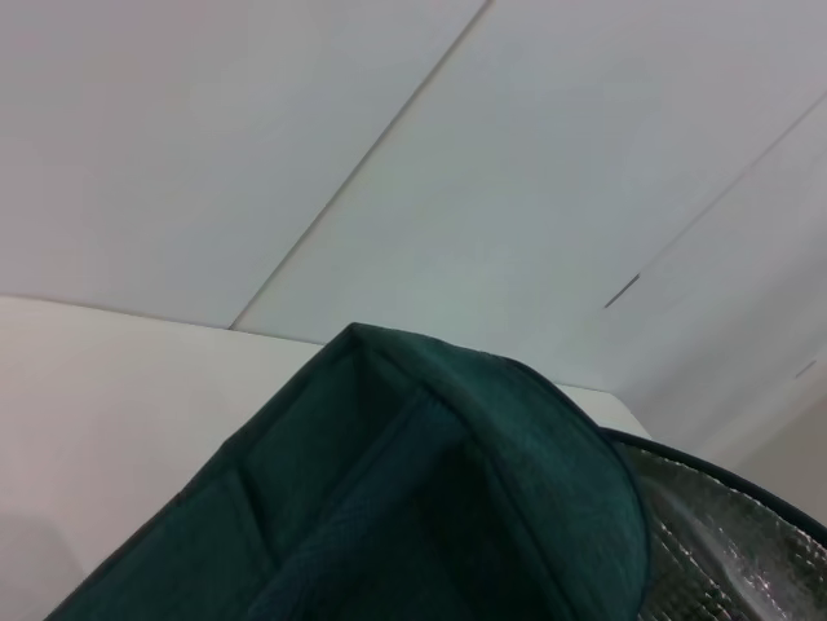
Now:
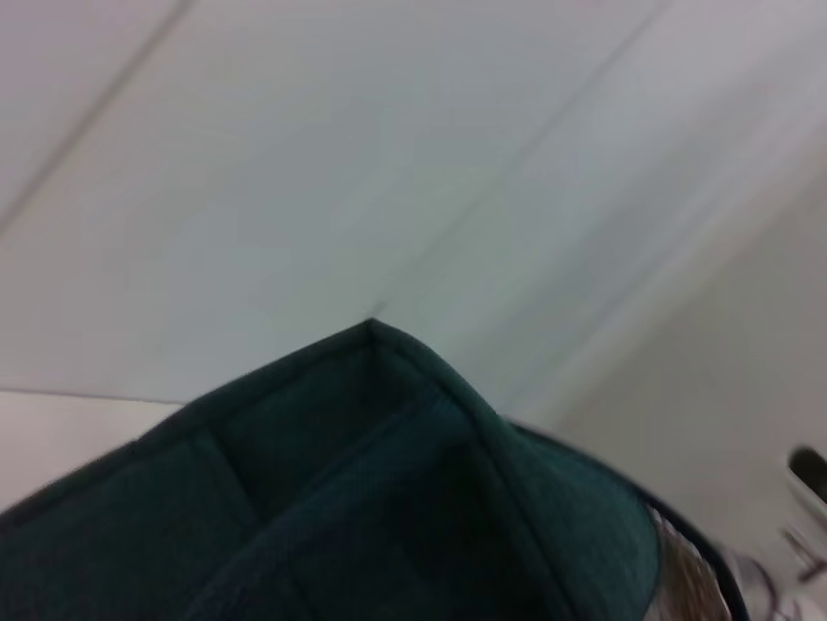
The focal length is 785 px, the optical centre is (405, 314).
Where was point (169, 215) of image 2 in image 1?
[462, 192]
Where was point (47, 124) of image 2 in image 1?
[379, 115]
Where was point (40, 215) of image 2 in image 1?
[364, 194]
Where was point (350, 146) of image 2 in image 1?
[628, 123]
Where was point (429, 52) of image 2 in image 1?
[717, 25]
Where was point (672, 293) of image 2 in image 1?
out of view
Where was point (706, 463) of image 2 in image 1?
out of view
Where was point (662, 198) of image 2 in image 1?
out of view
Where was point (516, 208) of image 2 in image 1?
[787, 181]
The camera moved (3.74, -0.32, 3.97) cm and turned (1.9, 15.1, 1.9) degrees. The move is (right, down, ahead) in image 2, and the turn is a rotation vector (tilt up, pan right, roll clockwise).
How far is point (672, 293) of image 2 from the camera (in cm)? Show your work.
In image 1: out of view, so can't triangulate
Depth ≈ 152.1 cm
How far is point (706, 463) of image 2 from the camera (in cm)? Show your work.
In image 1: out of view, so can't triangulate
Depth ≈ 165.4 cm
